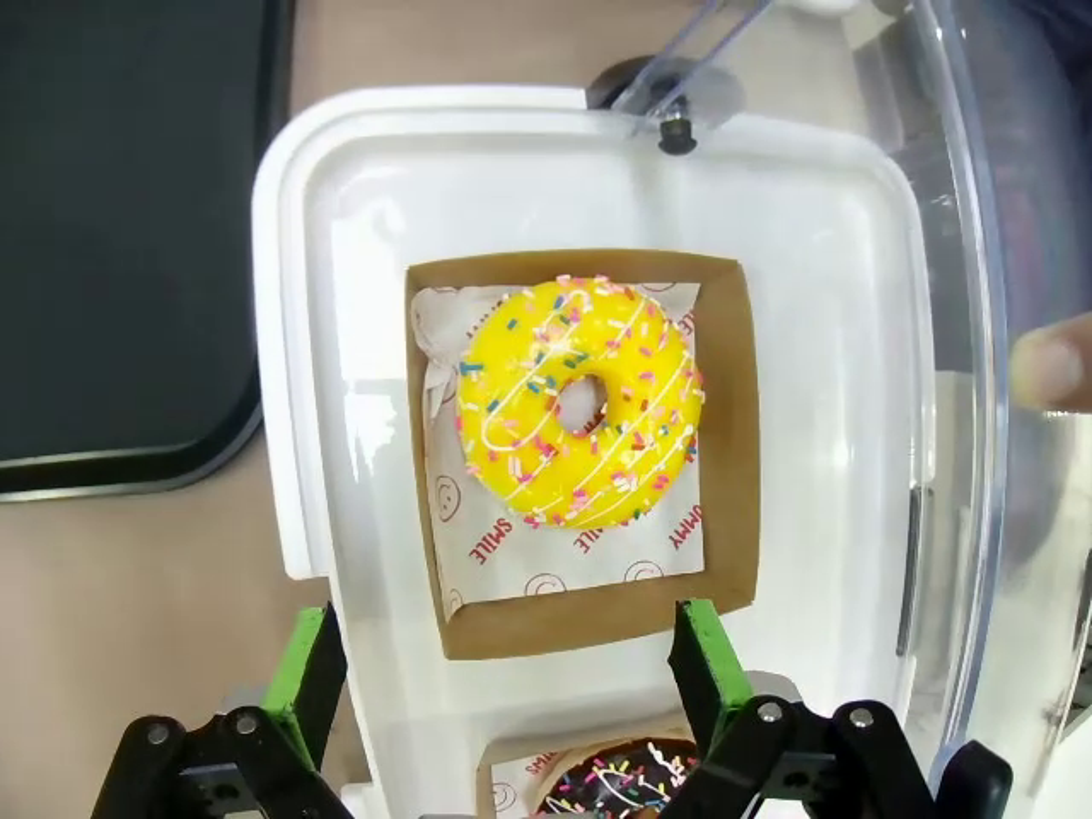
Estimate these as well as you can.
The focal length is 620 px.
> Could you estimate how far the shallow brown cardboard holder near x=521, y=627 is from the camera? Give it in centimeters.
23.0cm.
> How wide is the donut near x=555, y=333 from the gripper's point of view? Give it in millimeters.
87mm.
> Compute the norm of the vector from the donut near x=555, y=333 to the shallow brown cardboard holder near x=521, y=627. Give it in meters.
0.113m.
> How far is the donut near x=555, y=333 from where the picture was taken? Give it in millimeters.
204mm.
